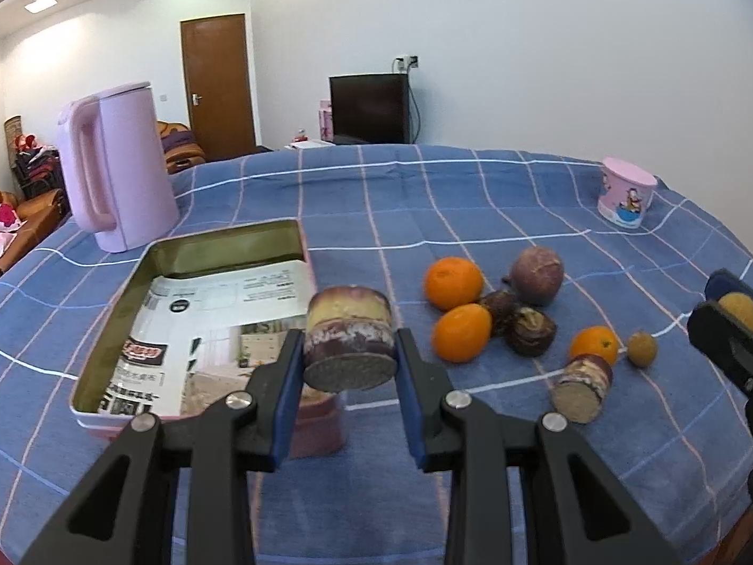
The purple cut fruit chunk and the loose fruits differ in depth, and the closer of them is the purple cut fruit chunk.
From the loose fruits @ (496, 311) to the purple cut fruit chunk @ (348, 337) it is 14cm.
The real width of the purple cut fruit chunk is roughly 3cm.
